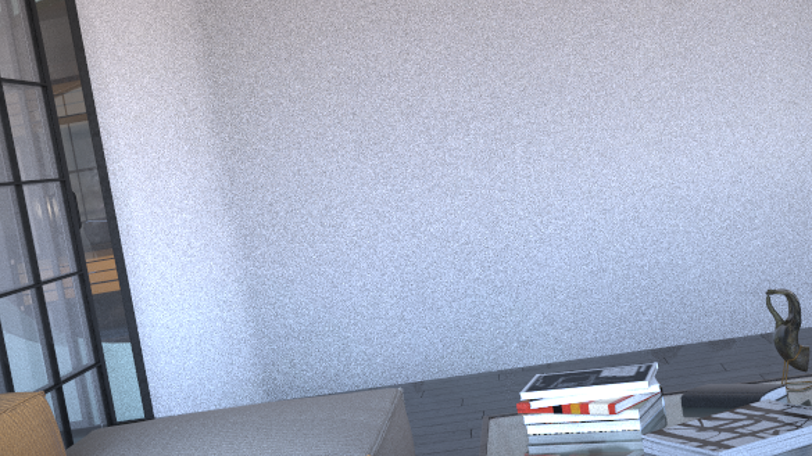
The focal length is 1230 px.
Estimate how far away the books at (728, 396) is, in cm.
262.1
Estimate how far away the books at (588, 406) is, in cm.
264.0
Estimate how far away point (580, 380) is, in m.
2.645
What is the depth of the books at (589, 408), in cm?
266.3
